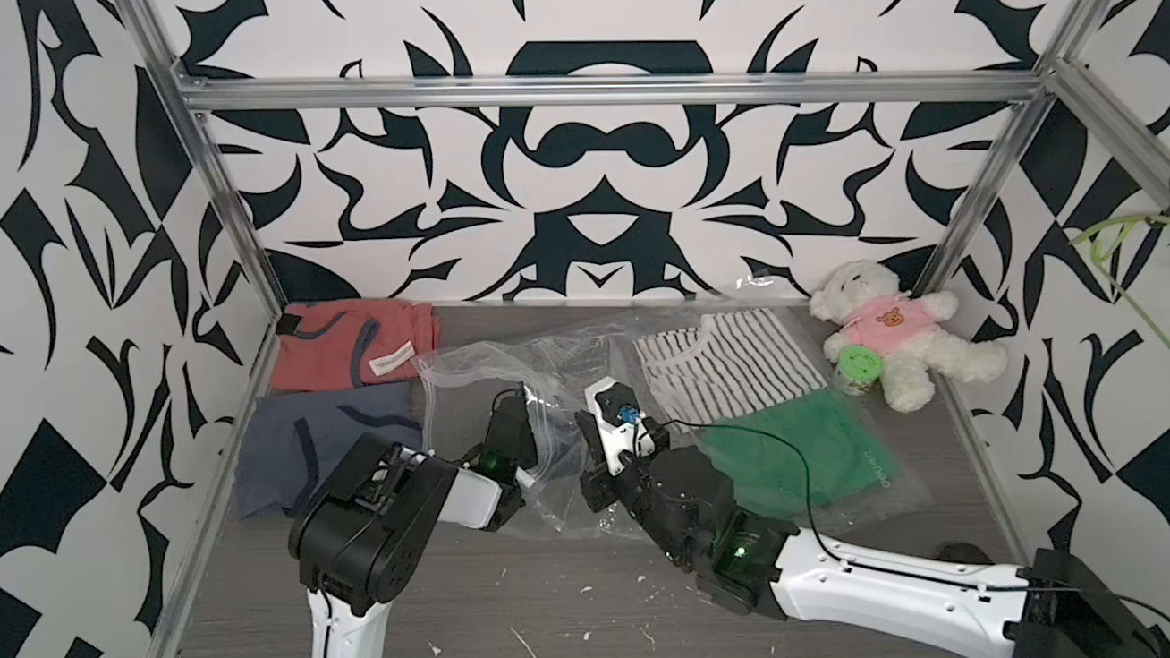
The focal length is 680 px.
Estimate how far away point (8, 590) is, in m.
0.68
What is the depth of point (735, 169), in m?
1.06
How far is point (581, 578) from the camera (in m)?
0.90
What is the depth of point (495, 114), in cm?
98.4
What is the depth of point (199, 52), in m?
0.91
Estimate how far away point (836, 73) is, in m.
0.94
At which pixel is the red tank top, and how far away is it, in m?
(321, 346), 1.128 m
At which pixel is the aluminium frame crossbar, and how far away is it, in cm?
(1012, 84), 93.7 cm
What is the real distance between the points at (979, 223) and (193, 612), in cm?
130.4
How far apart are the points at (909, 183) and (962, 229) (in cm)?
13.1
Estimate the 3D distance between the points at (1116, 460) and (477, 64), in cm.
96.0
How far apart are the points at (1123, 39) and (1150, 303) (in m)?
0.33
